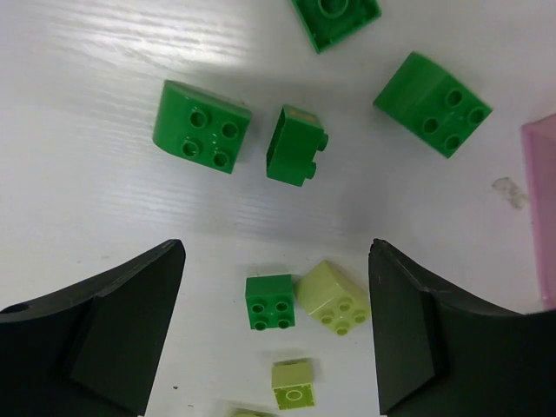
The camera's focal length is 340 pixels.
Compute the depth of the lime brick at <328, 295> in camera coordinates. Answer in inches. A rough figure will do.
It's roughly 9 inches from the lens.
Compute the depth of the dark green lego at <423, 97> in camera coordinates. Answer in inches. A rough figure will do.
It's roughly 7 inches from the lens.
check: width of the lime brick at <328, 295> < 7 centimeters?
yes
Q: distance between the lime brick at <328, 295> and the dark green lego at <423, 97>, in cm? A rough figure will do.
The distance is about 13 centimeters.
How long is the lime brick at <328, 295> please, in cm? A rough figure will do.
About 5 centimeters.
